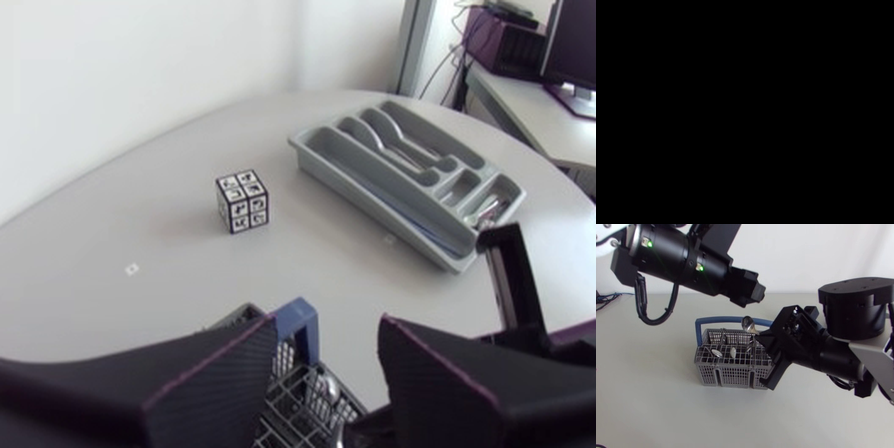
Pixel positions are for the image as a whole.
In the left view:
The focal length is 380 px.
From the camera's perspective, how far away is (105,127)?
65.2 cm

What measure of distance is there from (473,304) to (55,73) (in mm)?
743

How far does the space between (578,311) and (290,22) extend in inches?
33.90

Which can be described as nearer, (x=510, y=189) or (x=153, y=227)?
(x=153, y=227)

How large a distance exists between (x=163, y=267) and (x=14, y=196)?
1.155 feet

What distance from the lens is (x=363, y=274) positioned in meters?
0.52

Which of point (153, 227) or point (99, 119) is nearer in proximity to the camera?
point (153, 227)

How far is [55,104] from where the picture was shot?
54.4cm

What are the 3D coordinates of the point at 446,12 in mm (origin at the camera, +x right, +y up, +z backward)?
(579, 855, -1295)

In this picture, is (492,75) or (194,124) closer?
(194,124)

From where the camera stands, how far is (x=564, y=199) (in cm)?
66.7

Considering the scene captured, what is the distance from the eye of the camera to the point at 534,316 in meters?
0.13

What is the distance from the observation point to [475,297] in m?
0.49

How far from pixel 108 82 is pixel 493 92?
3.482ft

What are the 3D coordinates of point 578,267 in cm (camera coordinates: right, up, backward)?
(48.5, -7.5, -53.7)

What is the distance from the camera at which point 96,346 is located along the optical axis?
414mm

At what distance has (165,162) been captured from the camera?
2.234 feet
